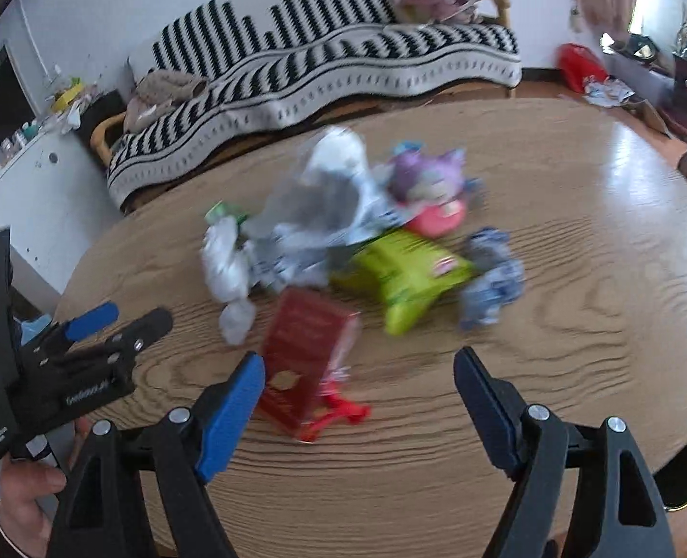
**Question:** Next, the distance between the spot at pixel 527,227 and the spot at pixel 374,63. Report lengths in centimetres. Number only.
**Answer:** 79.9

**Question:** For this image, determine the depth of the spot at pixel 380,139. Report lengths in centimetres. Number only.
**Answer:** 37.5

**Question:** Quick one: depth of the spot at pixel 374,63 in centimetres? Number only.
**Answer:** 73.2

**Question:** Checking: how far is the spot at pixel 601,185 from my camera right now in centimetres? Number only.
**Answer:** 23.3

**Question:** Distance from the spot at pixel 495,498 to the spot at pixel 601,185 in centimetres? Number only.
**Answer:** 33.9

